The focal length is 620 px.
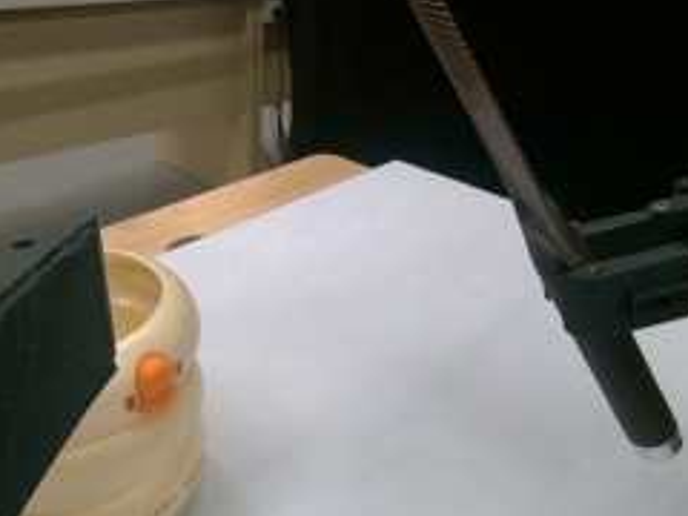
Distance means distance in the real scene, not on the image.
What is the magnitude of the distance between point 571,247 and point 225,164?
6.584 feet

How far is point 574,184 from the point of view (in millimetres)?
1258

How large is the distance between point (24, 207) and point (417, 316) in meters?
1.946

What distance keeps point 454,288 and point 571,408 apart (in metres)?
0.128

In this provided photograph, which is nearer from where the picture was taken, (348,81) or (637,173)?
(637,173)

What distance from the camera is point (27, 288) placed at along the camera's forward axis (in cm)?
7.2

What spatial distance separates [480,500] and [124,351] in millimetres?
177

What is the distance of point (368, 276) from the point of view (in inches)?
18.01

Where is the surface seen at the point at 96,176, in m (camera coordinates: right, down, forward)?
(-0.894, -0.296, 2.239)

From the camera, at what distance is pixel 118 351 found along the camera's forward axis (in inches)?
8.61

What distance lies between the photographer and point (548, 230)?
0.189 m

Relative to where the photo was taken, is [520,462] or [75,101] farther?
[75,101]

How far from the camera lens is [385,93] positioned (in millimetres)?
1496

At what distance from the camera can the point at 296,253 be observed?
1.583 ft

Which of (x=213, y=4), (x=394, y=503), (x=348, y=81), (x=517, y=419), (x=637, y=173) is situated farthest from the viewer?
(x=213, y=4)

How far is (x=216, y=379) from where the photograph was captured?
35.5 cm

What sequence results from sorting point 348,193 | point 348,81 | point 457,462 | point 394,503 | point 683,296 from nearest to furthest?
point 683,296
point 394,503
point 457,462
point 348,193
point 348,81

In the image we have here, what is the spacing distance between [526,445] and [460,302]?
0.424 ft

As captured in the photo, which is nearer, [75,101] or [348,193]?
[348,193]

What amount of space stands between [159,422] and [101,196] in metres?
2.034

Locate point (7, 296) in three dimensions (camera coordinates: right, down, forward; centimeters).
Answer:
(-3.8, 0.4, 7.0)

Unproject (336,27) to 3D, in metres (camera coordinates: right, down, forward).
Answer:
(-0.017, -0.555, 1.471)

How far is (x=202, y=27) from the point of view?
1735 mm
